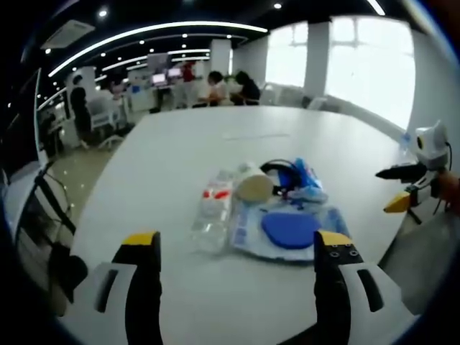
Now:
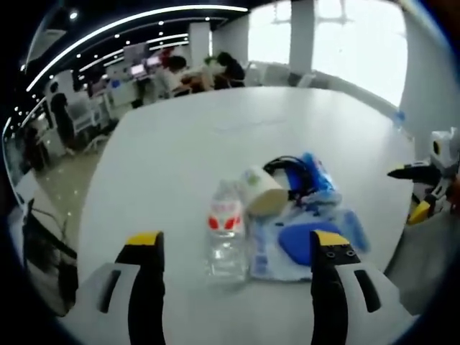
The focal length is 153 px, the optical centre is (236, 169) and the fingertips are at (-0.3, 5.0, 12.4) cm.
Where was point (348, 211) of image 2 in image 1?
[333, 209]
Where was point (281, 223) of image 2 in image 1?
[265, 210]
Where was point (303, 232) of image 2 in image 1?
[285, 220]
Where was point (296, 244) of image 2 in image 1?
[276, 229]
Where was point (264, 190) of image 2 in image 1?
[251, 175]
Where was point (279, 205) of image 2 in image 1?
[266, 194]
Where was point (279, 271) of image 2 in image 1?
[257, 246]
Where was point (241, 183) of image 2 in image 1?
[236, 173]
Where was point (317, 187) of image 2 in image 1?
[304, 185]
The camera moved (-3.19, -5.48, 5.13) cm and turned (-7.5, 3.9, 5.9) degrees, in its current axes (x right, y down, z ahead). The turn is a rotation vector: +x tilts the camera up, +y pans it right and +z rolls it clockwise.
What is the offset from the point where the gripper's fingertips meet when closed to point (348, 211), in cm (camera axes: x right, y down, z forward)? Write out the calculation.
Match in image 1: (333, 209)
Lens distortion: too large to triangulate
Depth by eye ≈ 22.4 cm
Right of the camera ≈ 21.4 cm
Down from the camera ≈ 8.0 cm
From the fingertips = (right, down, depth) - fingertips = (21.4, 8.0, 22.4) - (-0.3, 5.0, 12.4) = (21.7, 3.0, 10.0) cm
Between the fingers? no
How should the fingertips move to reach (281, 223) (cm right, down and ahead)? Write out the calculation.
Match in image 1: (265, 210)
Lens distortion: too large to triangulate
Depth by eye ≈ 23.1 cm
Right of the camera ≈ 7.4 cm
Down from the camera ≈ 8.9 cm
From the fingertips = (right, down, depth) - fingertips = (7.4, 8.9, 23.1) - (-0.3, 5.0, 12.4) = (7.7, 3.9, 10.7) cm
Between the fingers? no
